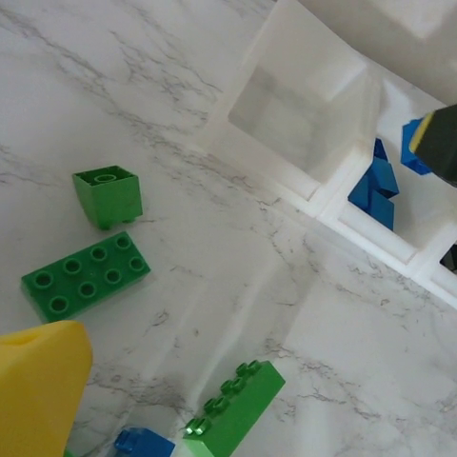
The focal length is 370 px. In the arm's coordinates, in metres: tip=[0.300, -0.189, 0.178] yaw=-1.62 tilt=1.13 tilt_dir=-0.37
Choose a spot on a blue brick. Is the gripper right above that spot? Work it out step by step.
Blue brick: at (133, 442)
Where the gripper would land: (118, 391)
Error right in the picture ≈ 0.006 m
Error up in the picture ≈ -0.026 m
Picture right, in the arm's axes = (cos(yaw), sin(yaw)) = (cos(-1.62), sin(-1.62)) = (-0.049, -0.999)
Picture up, in the arm's axes = (-sin(yaw), cos(yaw)) = (0.999, -0.049)
Move = error right * picture right + error up * picture up = 0.006 * (-0.049, -0.999) + (-0.026) * (0.999, -0.049) = (-0.026, -0.005) m
Target = tip + move = (0.300, -0.189) + (-0.026, -0.005) = (0.274, -0.194) m
Length of the move = sqrt((-0.026)^2 + (-0.005)^2) = 0.026 m
Lined up (within 0.02 m)? 0.026 >= 0.02, so no
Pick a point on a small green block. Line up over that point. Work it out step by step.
Small green block: at (108, 190)
Where the gripper would land: (118, 391)
Error right in the picture ≈ -0.038 m
Error up in the picture ≈ 0.111 m
Picture right, in the arm's axes = (cos(yaw), sin(yaw)) = (cos(-1.62), sin(-1.62)) = (-0.049, -0.999)
Picture up, in the arm's axes = (-sin(yaw), cos(yaw)) = (0.999, -0.049)
Move = error right * picture right + error up * picture up = -0.038 * (-0.049, -0.999) + 0.111 * (0.999, -0.049) = (0.113, 0.033) m
Target = tip + move = (0.300, -0.189) + (0.113, 0.033) = (0.413, -0.156) m
Length of the move = sqrt(0.113^2 + 0.033^2) = 0.118 m
Lined up before the move (within 0.02 m)? 0.118 >= 0.02, so no
